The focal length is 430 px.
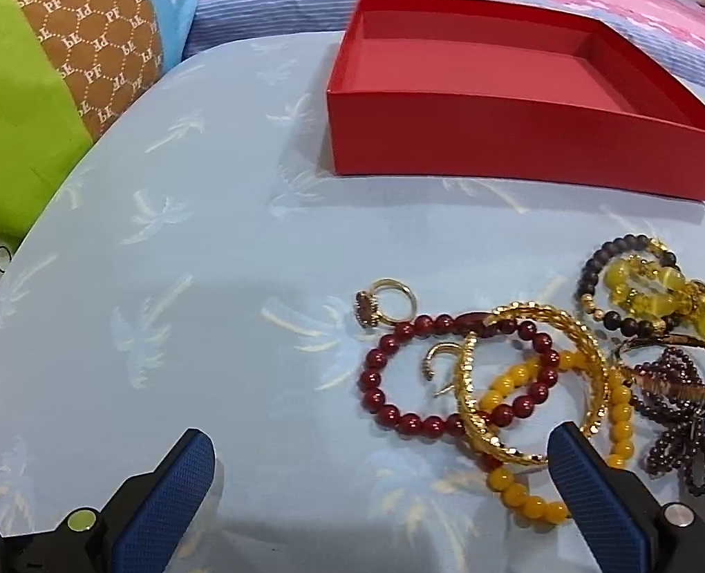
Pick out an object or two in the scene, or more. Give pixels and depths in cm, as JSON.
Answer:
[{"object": "red box", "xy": [515, 141], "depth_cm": 19.1}, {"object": "blue tablecloth", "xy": [168, 286], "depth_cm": 18.1}]

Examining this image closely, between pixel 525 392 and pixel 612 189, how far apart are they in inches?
5.69

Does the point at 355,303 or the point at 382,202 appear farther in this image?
the point at 382,202

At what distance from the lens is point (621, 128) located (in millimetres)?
174

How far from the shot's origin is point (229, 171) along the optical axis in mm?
233

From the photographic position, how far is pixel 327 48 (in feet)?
1.172

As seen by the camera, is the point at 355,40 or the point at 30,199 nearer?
the point at 30,199

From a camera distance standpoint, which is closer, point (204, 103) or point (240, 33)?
point (204, 103)

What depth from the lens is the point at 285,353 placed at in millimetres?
157

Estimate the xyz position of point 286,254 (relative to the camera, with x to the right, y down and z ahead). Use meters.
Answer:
(-0.030, -0.015, 0.188)

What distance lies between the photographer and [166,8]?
348mm

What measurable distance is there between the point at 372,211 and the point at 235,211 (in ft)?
0.229

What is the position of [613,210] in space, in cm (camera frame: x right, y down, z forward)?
(14.0, -4.3, 19.6)

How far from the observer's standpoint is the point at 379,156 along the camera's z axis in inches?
8.09

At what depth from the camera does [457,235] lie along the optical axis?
0.620ft

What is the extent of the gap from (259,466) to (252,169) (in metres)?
0.164

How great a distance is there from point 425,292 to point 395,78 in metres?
0.206

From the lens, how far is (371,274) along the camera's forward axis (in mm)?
178
